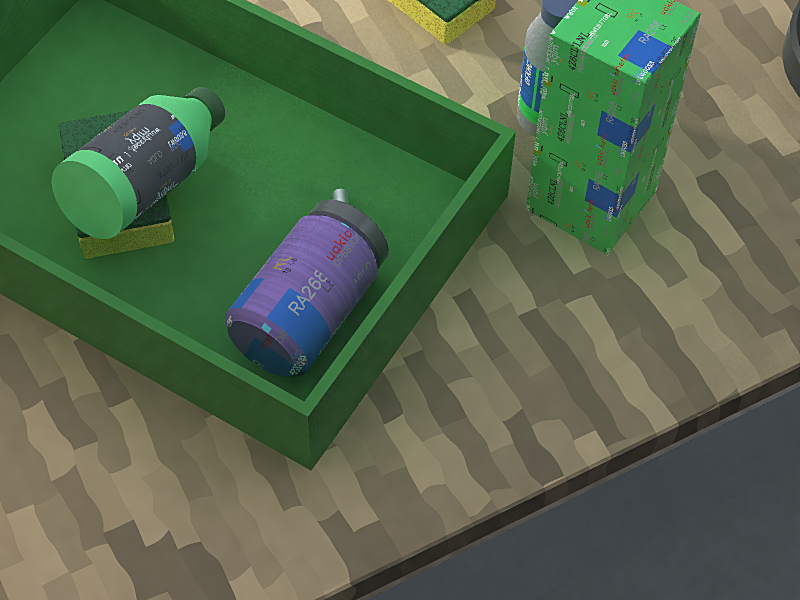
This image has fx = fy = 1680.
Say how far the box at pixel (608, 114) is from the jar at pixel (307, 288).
22.3 cm

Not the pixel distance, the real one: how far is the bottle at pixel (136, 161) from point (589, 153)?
29.8 cm

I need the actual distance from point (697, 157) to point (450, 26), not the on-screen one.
21.0 cm

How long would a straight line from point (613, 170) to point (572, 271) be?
9.8 cm

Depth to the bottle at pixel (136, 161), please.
109.9 cm

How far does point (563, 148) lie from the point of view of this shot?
112.7 cm

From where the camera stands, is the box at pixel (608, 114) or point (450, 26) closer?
the box at pixel (608, 114)

